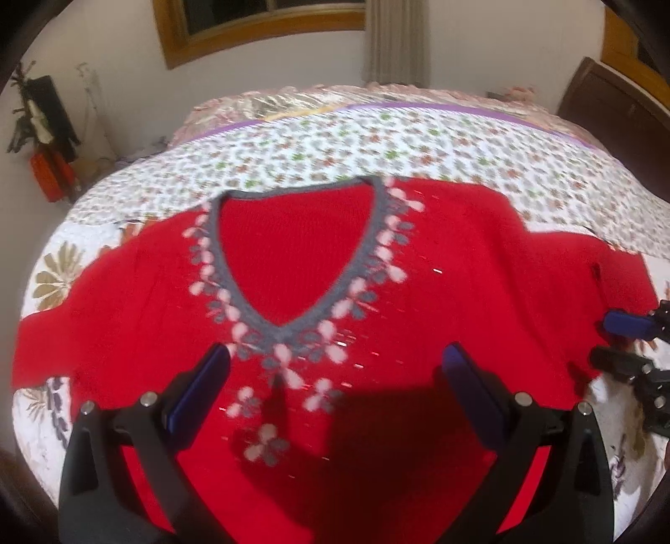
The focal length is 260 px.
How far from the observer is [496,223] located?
0.182 metres

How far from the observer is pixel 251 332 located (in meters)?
0.181

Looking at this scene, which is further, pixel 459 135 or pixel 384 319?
pixel 459 135

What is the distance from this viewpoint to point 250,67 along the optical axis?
125.3 centimetres

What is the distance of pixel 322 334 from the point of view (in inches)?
6.82

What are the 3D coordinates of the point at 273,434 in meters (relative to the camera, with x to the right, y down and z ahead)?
(-0.042, 0.106, 0.143)

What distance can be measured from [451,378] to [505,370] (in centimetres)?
7.6

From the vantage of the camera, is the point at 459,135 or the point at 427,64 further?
the point at 427,64

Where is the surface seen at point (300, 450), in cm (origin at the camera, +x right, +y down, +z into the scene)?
(-2.3, 11.3, 13.6)

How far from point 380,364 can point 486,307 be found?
0.085 metres

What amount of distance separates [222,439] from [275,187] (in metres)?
0.230

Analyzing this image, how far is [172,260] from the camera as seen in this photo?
219mm

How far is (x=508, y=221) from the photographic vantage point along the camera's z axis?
178mm

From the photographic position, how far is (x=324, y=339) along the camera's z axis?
6.76 inches

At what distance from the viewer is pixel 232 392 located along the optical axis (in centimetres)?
16.0

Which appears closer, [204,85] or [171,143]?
[171,143]

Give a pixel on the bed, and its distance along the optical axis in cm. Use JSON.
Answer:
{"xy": [318, 155], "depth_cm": 25.4}

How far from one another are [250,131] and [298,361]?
11.98 inches
